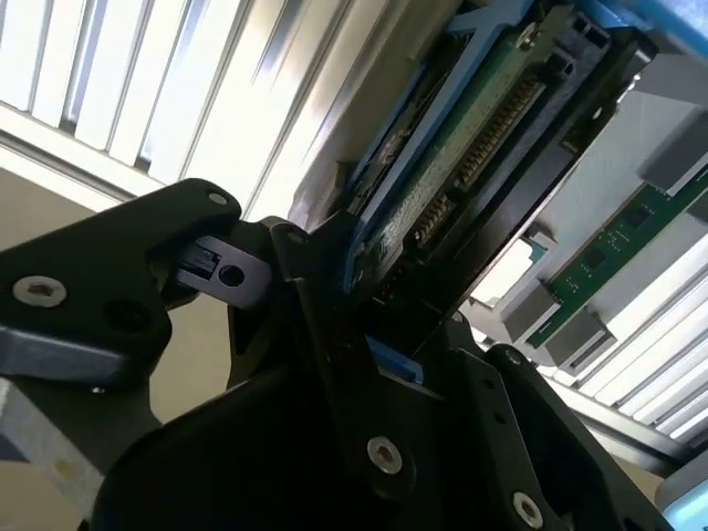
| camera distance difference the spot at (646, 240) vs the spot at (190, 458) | 166mm. |
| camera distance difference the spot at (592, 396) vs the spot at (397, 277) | 208mm. |
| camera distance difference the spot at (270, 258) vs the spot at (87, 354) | 45mm. |
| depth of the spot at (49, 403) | 61mm. |
